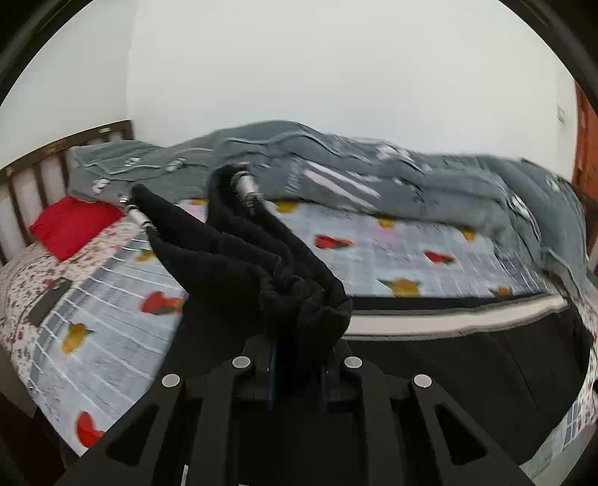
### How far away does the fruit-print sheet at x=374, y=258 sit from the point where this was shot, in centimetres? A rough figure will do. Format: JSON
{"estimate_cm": 42}

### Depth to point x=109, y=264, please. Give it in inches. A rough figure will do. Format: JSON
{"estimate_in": 15}

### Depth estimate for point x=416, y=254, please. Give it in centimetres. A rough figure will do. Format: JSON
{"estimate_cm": 44}

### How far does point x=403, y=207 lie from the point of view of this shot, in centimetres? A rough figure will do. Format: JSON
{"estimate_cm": 48}

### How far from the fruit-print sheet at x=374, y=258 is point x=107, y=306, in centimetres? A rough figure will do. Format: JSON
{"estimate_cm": 49}

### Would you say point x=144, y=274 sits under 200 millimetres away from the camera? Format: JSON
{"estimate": false}

